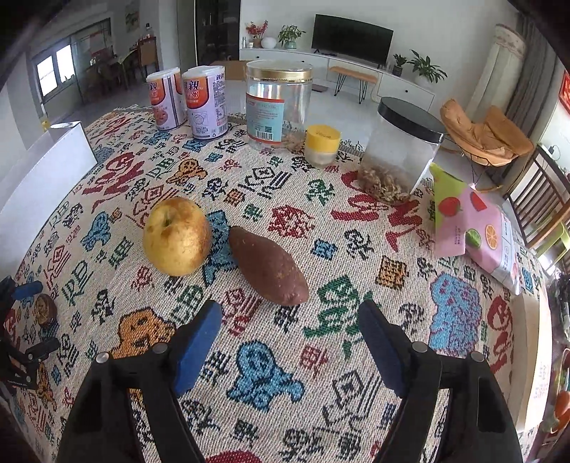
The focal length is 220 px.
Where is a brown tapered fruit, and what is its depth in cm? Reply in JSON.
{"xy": [268, 265], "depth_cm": 16.1}
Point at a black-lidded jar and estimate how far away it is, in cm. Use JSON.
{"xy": [403, 152], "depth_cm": 20.5}
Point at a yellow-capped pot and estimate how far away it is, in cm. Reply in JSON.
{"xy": [321, 145], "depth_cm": 25.5}
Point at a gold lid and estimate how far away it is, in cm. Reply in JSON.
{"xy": [279, 73], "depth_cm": 20.4}
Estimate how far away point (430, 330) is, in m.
0.168
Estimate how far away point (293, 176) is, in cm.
26.8
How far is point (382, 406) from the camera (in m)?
0.132
